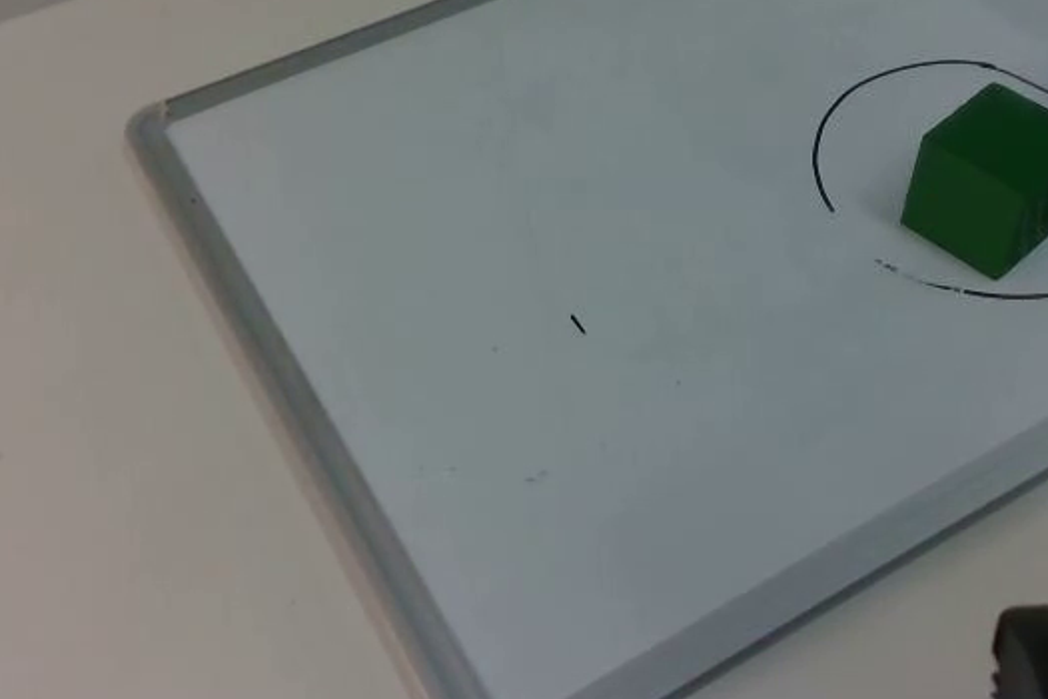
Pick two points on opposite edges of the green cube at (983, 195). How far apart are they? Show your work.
Physical size ≈ 6.8 cm
Endpoints: (950, 253), (1036, 104)
Size in pixels = √((1036 - 950)² + (253 - 104)²) = 172 px
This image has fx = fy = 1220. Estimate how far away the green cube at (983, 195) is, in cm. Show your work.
Distance from the camera = focal length · physical size / size in pixels = 1220 · 6.8 / 172 = 48.2 cm
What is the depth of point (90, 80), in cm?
62.6
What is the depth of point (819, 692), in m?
0.402
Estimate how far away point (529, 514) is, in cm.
44.9
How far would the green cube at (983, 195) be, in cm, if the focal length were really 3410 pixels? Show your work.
Distance from the camera = focal length · physical size / size in pixels = 3410 · 6.8 / 172 = 134.8 cm
